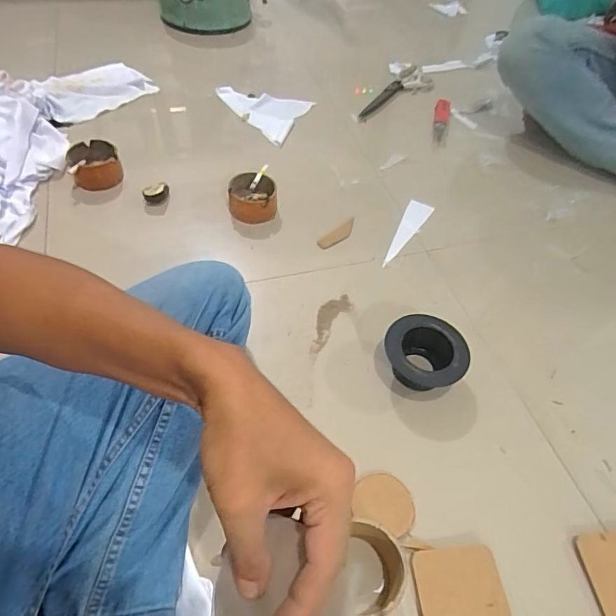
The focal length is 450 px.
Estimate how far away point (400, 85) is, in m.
1.067
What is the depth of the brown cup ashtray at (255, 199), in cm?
79.0
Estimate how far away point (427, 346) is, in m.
0.576
